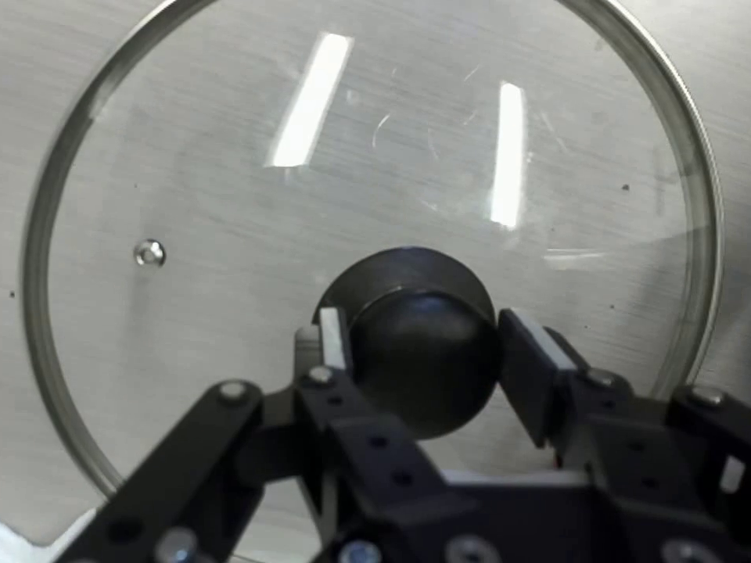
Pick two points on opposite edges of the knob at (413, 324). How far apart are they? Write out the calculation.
True size ≈ 5.6 cm
Edges: (379, 252), (462, 426)
Size in the image = √((462 − 379)² + (426 − 252)²) = 193 px
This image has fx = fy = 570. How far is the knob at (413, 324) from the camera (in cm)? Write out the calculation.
Distance = focal length × true size / size in the image = 570 × 5.6 / 193 = 16.5 cm
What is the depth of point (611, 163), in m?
0.317
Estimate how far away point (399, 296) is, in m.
0.157
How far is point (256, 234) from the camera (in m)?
0.322
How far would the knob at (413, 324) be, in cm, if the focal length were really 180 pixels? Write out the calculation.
Distance = focal length × true size / size in the image = 180 × 5.6 / 193 = 5.2 cm
